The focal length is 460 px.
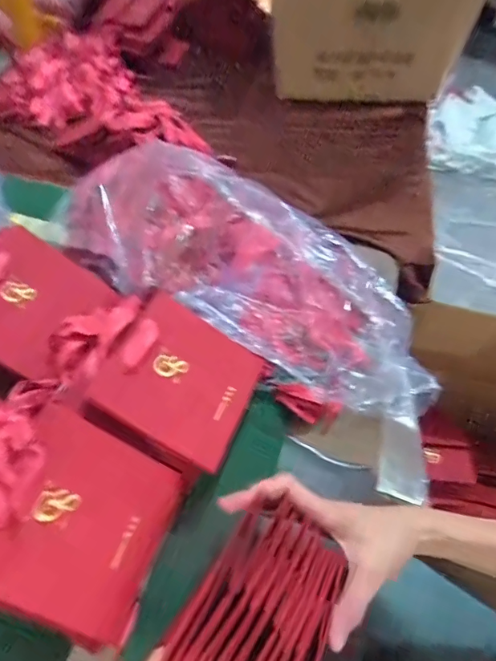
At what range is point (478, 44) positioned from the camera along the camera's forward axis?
1.511 metres

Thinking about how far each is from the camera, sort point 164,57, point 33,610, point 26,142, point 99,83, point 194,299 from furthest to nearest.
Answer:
point 164,57, point 99,83, point 26,142, point 194,299, point 33,610

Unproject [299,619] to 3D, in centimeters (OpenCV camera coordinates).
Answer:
(3.4, 19.1, 30.4)

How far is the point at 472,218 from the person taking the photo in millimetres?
1504

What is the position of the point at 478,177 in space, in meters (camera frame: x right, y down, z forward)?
(0.784, -0.519, 1.563)

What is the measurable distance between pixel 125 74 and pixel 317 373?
2.724ft

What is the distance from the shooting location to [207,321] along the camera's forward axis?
1.655 ft

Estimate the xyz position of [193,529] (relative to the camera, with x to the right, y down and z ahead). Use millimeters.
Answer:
(-51, 188, 434)

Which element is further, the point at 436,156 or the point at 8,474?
the point at 436,156

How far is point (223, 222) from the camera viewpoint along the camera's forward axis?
57.8cm

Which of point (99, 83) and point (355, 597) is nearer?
point (355, 597)

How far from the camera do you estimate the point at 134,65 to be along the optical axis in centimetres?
109.6

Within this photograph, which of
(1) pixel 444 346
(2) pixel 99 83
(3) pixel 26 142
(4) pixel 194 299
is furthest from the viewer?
(2) pixel 99 83

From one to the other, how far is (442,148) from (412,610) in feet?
5.060

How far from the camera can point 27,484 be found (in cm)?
35.8

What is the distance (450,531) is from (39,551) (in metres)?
0.330

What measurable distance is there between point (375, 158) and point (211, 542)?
768 mm

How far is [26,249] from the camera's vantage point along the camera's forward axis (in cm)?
53.5

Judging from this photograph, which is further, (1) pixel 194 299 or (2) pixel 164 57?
(2) pixel 164 57

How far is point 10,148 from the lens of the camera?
34.60 inches

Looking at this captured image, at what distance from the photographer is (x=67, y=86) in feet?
3.023

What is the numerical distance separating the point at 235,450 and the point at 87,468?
0.577 feet

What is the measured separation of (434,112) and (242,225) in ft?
4.058
